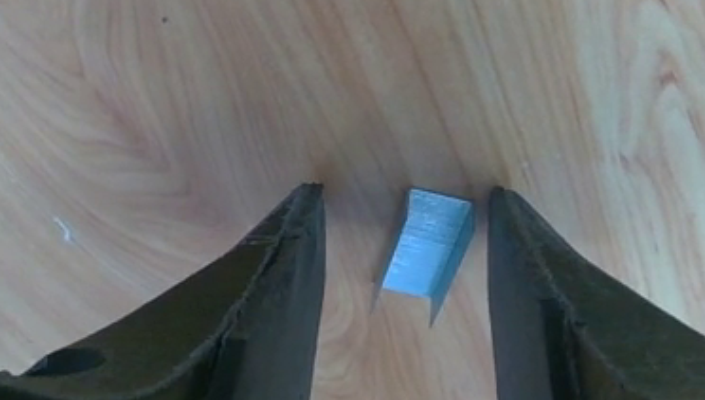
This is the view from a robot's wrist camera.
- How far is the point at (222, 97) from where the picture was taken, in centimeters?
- 14.0 centimeters
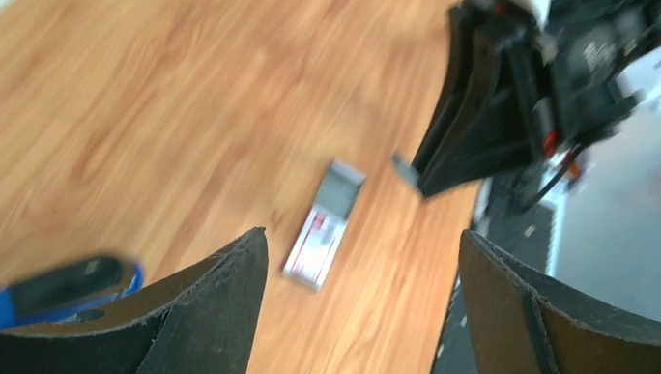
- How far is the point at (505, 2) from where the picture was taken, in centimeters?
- 21.6 centimeters
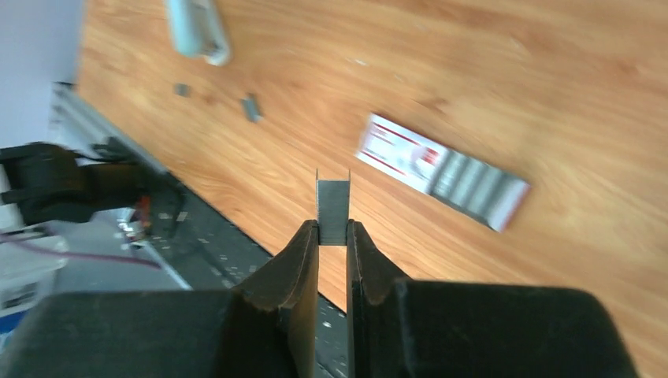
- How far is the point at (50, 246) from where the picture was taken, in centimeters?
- 65.2 centimeters
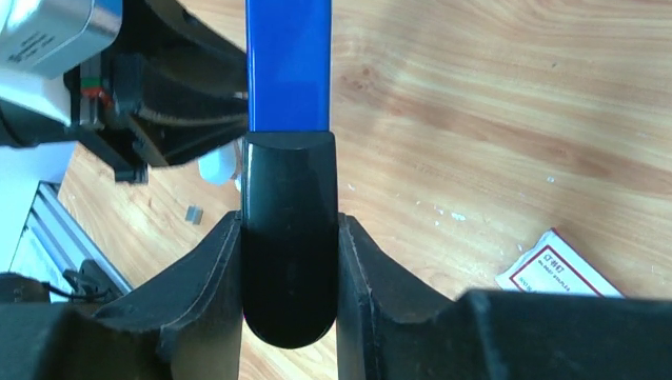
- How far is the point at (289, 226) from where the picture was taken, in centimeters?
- 12.4 centimeters
